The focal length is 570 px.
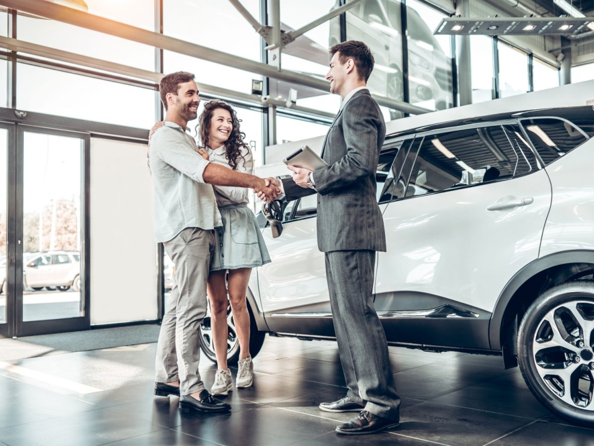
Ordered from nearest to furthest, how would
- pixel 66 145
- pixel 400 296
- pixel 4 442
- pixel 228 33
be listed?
pixel 4 442 → pixel 400 296 → pixel 66 145 → pixel 228 33

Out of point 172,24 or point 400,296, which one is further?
point 172,24

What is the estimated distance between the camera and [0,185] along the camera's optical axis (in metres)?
5.94

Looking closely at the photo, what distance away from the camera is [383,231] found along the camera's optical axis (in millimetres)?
2374

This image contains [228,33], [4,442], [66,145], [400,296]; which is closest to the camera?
[4,442]

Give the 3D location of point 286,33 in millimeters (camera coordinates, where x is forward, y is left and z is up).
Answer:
(6540, 122, 2186)

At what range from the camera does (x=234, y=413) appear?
2.64m

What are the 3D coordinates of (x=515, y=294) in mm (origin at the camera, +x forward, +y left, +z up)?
(2362, -912, -297)

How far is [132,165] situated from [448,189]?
5.27 metres

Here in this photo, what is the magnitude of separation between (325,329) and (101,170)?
4652 millimetres

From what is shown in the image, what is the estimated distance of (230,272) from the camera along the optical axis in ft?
10.3

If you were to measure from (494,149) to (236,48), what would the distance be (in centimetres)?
621

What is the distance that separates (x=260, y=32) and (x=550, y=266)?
4.93 m

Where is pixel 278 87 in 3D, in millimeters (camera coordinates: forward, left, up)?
(8776, 287, 2097)

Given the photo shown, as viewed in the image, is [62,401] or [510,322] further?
[62,401]

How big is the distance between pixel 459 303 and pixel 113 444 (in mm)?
1541

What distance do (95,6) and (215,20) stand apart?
5.59 ft

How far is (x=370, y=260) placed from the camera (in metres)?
2.36

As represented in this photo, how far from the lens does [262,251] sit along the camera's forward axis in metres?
3.11

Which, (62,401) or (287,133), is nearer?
(62,401)

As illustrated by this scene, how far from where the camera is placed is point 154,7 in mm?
7378

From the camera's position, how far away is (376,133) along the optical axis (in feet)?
7.71

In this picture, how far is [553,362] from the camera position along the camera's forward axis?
7.50 ft
